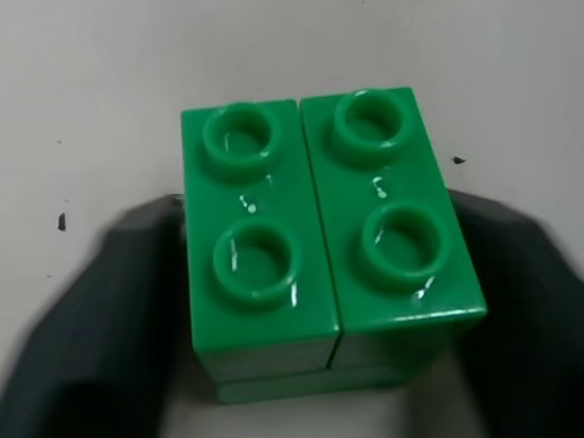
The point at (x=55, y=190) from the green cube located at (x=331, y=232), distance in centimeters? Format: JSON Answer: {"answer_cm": 6.2}
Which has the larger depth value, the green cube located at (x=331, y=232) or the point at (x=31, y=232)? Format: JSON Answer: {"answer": "point at (x=31, y=232)"}
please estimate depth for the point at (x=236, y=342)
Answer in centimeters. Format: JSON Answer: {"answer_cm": 6.7}
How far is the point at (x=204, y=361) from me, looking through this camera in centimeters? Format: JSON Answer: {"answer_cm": 7.1}
